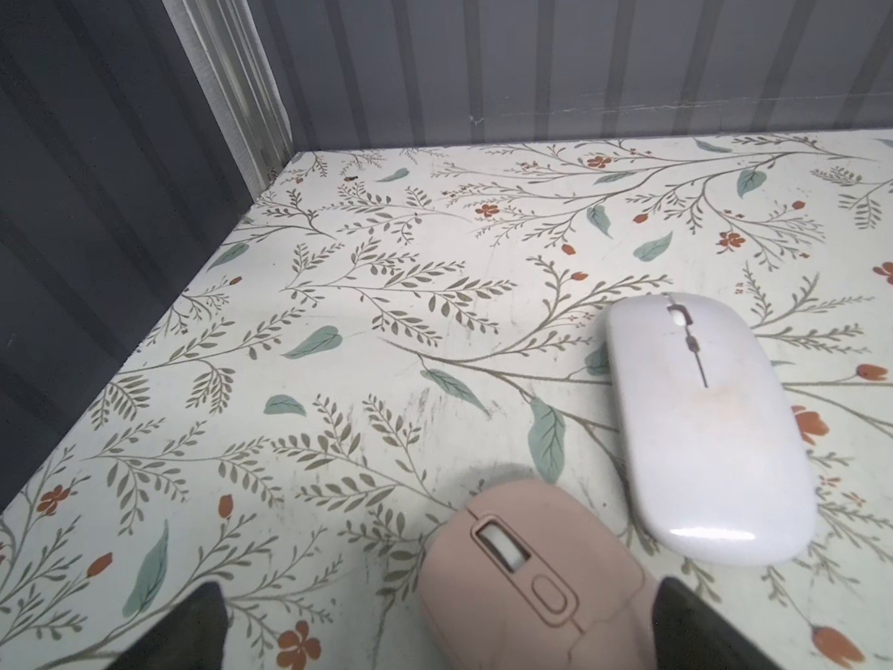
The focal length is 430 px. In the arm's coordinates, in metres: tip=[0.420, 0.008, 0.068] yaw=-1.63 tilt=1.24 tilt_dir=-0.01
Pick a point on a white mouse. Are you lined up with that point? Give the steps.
White mouse: pixel (705, 425)
Going straight down, the gripper lands at: (450, 634)
Error right in the picture ≈ 0.090 m
Error up in the picture ≈ 0.057 m
Picture right, in the arm's axes = (cos(yaw), sin(yaw)) = (cos(-1.63), sin(-1.63)) = (-0.059, -0.998)
Picture up, in the arm's axes = (-sin(yaw), cos(yaw)) = (0.998, -0.059)
Move = error right · picture right + error up · picture up = 0.090 · (-0.059, -0.998) + 0.057 · (0.998, -0.059) = (0.052, -0.093) m
Goal = tip + move = (0.420, 0.008) + (0.052, -0.093) = (0.472, -0.085) m
Length of the move = √(0.052² + (-0.093)²) = 0.107 m
Lined up (within 0.02 m)? 0.107 ≥ 0.02, so no
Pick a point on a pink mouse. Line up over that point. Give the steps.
Pink mouse: pixel (539, 612)
Going straight down, the gripper lands at: (450, 634)
Error right in the picture ≈ 0.024 m
Error up in the picture ≈ 0.002 m
Picture right, in the arm's axes = (cos(yaw), sin(yaw)) = (cos(-1.63), sin(-1.63)) = (-0.059, -0.998)
Picture up, in the arm's axes = (-sin(yaw), cos(yaw)) = (0.998, -0.059)
Move = error right · picture right + error up · picture up = 0.024 · (-0.059, -0.998) + 0.002 · (0.998, -0.059) = (0.001, -0.024) m
Goal = tip + move = (0.420, 0.008) + (0.001, -0.024) = (0.421, -0.016) m
Length of the move = √(0.001² + (-0.024)²) = 0.024 m
Lined up to begin with (within 0.02 m)? 0.024 ≥ 0.02, so no
